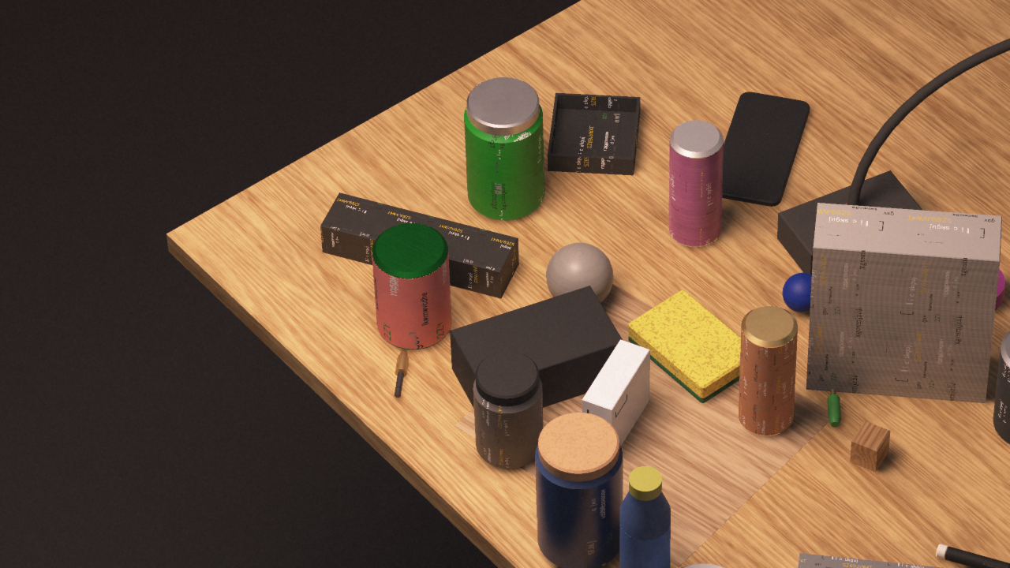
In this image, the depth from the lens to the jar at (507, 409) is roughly 352 cm.
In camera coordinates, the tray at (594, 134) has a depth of 389 cm.
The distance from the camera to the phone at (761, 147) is 386 cm.
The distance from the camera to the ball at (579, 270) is 367 cm.
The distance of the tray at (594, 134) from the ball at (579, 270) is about 26 cm.
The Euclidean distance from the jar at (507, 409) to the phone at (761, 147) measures 50 cm.
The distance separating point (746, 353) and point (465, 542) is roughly 114 cm.
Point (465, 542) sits 461 cm from the camera.
